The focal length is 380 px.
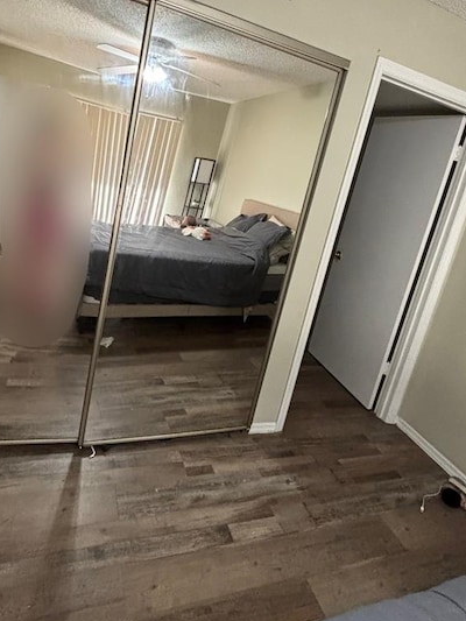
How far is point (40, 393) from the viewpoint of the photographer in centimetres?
225

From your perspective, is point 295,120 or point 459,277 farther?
point 459,277

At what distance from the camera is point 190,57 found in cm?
167

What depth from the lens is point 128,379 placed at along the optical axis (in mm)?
2583

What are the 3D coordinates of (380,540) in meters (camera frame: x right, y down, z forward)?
(0.69, 1.03, 2.00)

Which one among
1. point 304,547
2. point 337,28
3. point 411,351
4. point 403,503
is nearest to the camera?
point 337,28

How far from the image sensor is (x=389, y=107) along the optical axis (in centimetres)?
289

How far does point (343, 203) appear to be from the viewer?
1991 mm

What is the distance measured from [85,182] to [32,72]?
1.70ft

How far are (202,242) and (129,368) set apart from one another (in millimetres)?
982

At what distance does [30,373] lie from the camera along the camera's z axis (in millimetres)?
2269

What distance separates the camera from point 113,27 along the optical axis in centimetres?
146

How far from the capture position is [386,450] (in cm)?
260

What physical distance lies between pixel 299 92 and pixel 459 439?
2272mm

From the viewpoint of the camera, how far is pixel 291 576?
175cm

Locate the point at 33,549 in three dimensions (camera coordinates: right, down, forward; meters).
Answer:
(-0.75, 0.87, 1.61)

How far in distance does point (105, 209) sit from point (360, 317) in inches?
82.1

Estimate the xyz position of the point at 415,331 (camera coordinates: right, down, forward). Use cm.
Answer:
(123, 11, 263)

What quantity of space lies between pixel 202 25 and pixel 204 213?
3.36 ft

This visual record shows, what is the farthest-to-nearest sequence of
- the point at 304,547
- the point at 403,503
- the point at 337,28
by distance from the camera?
the point at 403,503 > the point at 304,547 > the point at 337,28

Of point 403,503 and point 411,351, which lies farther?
point 411,351

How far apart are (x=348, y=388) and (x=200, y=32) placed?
2.64 m

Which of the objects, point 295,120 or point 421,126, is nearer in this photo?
point 295,120
